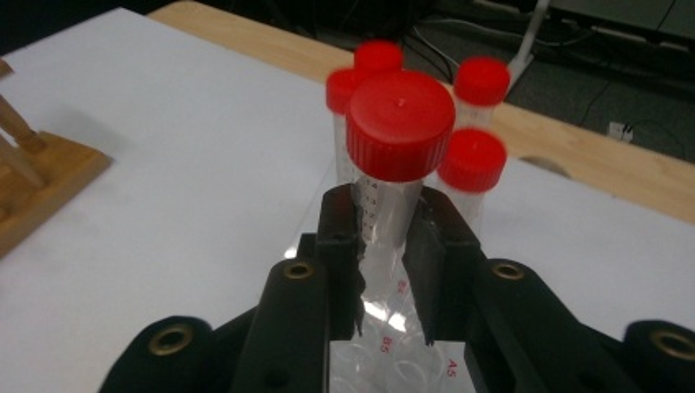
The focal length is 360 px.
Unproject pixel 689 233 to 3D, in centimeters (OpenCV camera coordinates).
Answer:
(23.5, 2.6, 24.3)

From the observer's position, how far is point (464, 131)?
0.12 metres

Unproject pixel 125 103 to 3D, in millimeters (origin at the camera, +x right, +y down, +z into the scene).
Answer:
(-213, -89, 340)

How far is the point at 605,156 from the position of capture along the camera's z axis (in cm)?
31.7

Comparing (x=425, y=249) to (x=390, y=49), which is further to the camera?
(x=390, y=49)

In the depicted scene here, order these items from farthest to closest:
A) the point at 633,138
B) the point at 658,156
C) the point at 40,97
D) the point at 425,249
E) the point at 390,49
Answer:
1. the point at 633,138
2. the point at 40,97
3. the point at 658,156
4. the point at 390,49
5. the point at 425,249

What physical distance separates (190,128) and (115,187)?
80 mm

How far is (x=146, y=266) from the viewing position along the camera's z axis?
0.751 ft

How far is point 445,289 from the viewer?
7.5 centimetres

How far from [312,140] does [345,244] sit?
0.24 metres

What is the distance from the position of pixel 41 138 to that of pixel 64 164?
0.04 metres

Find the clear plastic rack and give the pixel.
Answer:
(386,361)

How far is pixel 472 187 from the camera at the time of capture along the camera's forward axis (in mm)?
112

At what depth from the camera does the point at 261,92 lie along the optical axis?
1.150ft

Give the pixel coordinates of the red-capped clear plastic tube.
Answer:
[399, 123]

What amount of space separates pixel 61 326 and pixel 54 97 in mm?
254

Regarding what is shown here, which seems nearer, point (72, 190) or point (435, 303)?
point (435, 303)

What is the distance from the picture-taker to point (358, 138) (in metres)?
0.07

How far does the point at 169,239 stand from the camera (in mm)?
242
